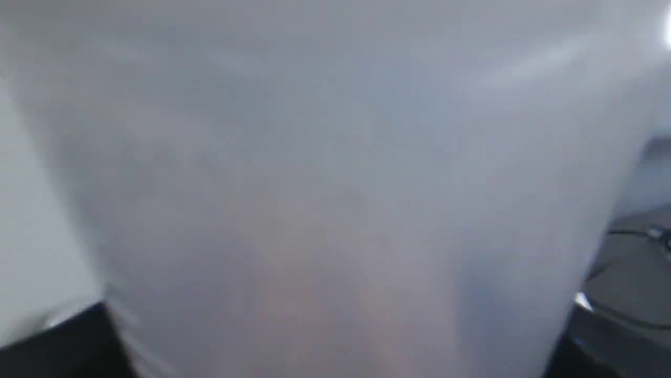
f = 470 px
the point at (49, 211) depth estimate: 32.2 cm
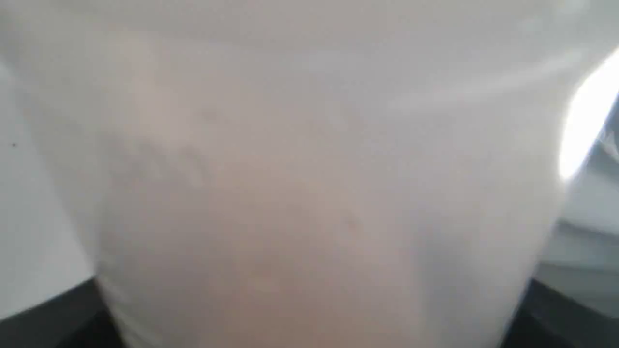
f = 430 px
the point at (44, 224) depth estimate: 25.3 cm
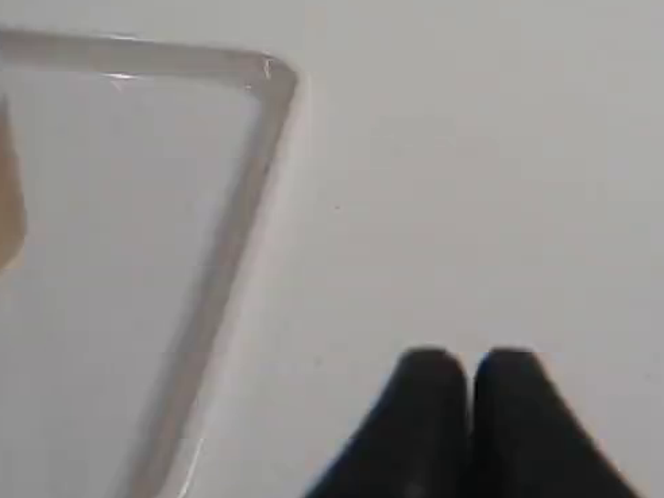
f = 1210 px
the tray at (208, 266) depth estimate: 41.7 cm
